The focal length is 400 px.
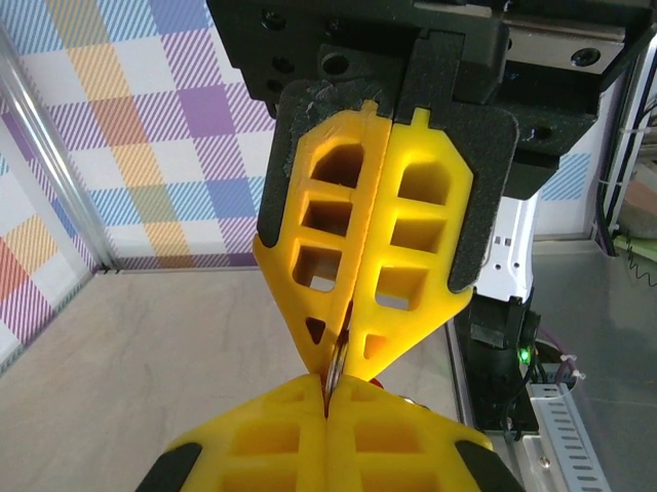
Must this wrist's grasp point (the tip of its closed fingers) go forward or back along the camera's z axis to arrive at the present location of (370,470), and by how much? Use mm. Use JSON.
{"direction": "back", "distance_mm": 34}

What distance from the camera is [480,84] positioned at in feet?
0.276

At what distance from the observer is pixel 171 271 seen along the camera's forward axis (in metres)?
0.849

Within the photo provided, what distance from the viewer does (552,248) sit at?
734 mm

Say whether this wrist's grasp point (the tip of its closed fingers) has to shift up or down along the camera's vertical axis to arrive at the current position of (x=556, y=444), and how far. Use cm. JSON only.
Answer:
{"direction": "down", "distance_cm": 18.6}

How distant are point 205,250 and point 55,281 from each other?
30.1 centimetres

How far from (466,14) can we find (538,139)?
4.8cm

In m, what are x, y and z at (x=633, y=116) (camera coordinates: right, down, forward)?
(0.476, -0.201, 0.610)

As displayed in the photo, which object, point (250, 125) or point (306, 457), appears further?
point (250, 125)

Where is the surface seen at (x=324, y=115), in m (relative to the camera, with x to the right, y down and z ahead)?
(0.000, -0.029, 0.088)

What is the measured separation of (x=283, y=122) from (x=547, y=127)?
0.243 ft

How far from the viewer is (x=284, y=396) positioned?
8.1 centimetres

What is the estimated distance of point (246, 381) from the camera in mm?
581

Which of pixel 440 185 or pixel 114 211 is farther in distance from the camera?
pixel 114 211

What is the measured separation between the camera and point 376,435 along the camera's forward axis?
0.073m

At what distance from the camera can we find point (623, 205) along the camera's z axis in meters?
0.733

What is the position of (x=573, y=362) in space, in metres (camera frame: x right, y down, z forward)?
(0.329, 0.151, 0.525)

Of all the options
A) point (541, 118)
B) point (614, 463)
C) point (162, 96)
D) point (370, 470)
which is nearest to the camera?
point (370, 470)

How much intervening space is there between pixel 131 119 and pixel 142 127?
0.022 m

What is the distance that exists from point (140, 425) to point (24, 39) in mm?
675

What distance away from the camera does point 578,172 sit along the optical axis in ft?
2.272

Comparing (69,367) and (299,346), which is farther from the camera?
(69,367)

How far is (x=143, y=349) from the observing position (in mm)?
665

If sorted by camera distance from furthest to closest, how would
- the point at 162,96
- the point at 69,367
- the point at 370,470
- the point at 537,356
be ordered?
the point at 162,96, the point at 69,367, the point at 537,356, the point at 370,470

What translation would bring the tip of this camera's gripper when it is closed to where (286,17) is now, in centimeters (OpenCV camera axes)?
(-0.9, -8.9, 0.1)

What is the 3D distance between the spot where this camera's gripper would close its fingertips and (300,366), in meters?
0.519

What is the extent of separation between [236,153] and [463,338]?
0.518m
